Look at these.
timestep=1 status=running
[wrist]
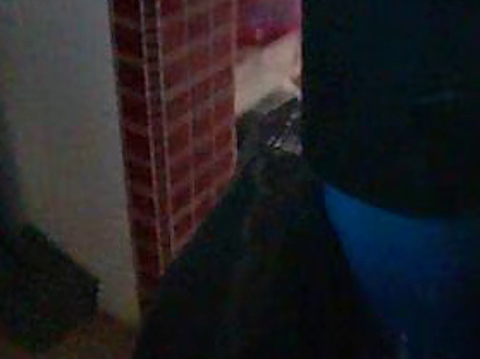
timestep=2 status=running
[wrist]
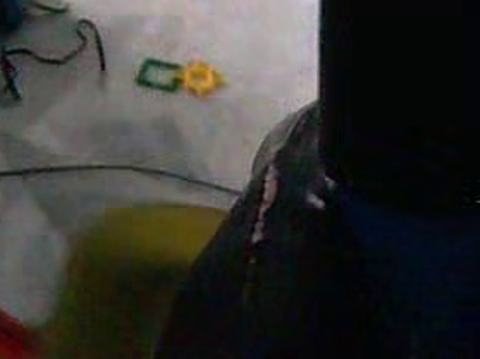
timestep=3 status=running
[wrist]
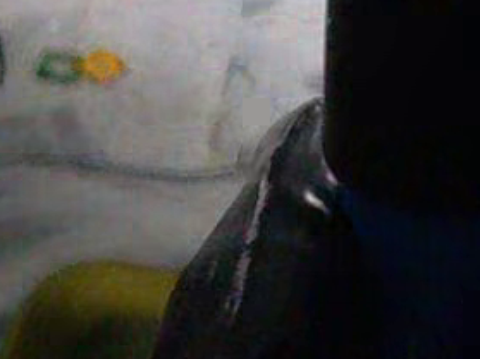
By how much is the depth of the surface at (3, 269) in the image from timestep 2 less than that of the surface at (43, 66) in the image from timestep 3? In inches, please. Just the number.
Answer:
11.5
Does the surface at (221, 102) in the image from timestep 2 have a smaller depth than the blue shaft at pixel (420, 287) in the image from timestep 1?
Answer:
No.
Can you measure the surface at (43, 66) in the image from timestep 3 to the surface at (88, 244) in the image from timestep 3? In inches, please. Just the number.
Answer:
15.4
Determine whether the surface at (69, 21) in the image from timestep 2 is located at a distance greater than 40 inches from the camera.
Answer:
Yes.
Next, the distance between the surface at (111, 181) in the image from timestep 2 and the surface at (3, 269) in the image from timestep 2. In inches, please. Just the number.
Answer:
7.2
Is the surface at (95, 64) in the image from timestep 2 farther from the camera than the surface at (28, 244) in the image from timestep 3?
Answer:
Yes.
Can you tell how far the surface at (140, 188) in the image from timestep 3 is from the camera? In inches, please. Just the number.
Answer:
41.8
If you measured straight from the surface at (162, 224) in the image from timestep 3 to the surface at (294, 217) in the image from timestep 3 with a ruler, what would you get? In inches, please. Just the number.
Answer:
38.0
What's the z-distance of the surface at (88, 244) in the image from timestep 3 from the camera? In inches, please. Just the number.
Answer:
39.2
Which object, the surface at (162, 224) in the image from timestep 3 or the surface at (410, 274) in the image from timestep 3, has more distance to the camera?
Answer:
surface at (162, 224) in the image from timestep 3
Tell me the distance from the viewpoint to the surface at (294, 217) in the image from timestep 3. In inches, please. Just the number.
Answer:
2.5
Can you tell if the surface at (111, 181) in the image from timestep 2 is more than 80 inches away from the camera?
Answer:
No.
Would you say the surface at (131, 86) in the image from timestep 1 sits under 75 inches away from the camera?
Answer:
Yes.
